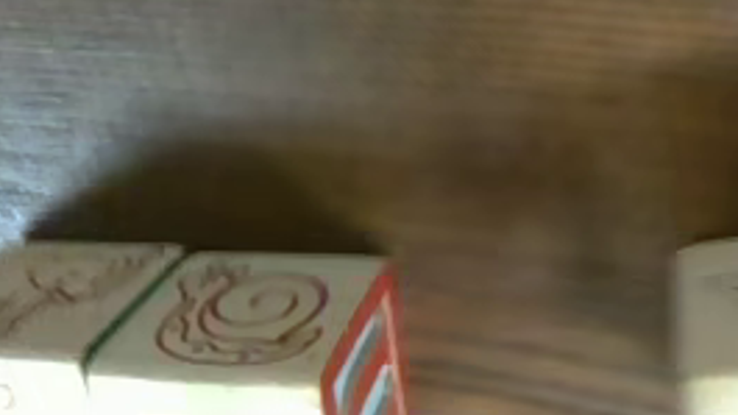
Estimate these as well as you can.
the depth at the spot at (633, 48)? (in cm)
11 cm
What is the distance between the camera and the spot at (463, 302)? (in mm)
129 mm
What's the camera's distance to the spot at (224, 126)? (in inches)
5 in
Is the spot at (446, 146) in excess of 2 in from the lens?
Yes
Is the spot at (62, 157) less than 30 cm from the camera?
Yes
